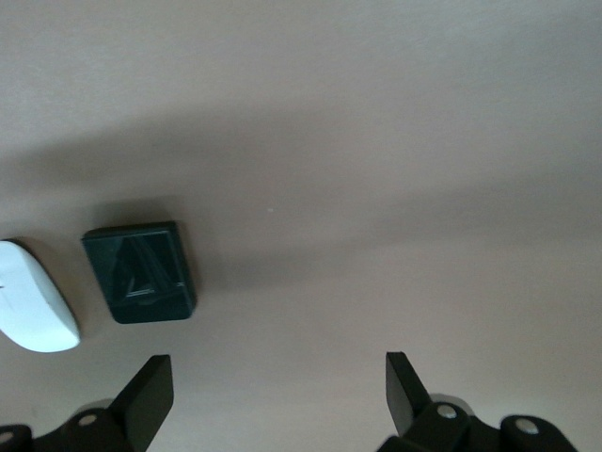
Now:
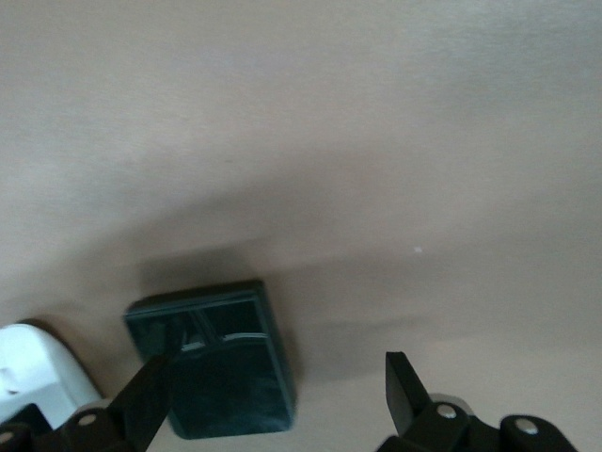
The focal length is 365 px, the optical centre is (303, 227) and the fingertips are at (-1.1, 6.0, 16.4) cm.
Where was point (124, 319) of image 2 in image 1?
[82, 242]
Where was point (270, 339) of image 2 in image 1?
[177, 259]
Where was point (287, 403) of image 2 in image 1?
[187, 300]
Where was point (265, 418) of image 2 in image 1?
[173, 310]
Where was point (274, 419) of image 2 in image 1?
[178, 310]
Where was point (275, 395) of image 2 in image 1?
[179, 294]
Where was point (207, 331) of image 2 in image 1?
[147, 255]
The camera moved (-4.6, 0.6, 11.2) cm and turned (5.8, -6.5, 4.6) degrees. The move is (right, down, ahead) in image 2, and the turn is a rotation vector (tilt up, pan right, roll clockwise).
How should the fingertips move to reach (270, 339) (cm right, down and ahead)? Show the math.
Match in image 1: (177, 259)
Lens distortion: small
Corrected for the turn = (177, 259) rotated by (-5.8, 6.5, -4.6) degrees = (225, 303)
Disparity in x = 225 - 270 = -45 px
Pixels from centre = 225 - 303 = -78 px
Depth = (focal length × move right - pixels from centre × move ahead) / disparity = (365 × (-4.6) - (-78) × 11.2) / (-45) = (-1679 - (-873.6)) / (-45) = -805.4 / (-45) = 17.9 cm
Right of the camera = (x - centre x) × depth / focal length = (270 - 303) × 17.9 / 365 = -1.6 cm
Down from the camera = (y - centre y) × depth / focal length = (339 - 227) × 17.9 / 365 = 5.5 cm
From the fingertips = (right, down, depth) - fingertips = (-1.6, 5.5, 17.9) - (-1.1, 6.0, 16.4) = (-0.5, -0.5, 1.5) cm
Is that point where the fingertips would close? no
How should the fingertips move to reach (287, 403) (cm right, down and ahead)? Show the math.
Match in image 1: (187, 300)
Lens distortion: small
Corrected for the turn = (187, 300) rotated by (-5.8, 6.5, -4.6) degrees = (236, 344)
Disparity in y = 344 - 403 = -59 px
Pixels from centre = 344 - 227 = 117 px
Depth = (focal length × move down - pixels from centre × move ahead) / disparity = (365 × 0.6 - 117 × 11.2) / (-59) = (219 - 1310.4) / (-59) = -1091.4 / (-59) = 18.5 cm
Right of the camera = (x - centre x) × depth / focal length = (287 - 303) × 18.5 / 365 = -0.8 cm
Down from the camera = (y - centre y) × depth / focal length = (403 - 227) × 18.5 / 365 = 8.9 cm
From the fingertips = (right, down, depth) - fingertips = (-0.8, 8.9, 18.5) - (-1.1, 6.0, 16.4) = (0.3, 2.9, 2.1) cm
Is that point where the fingertips would close? no
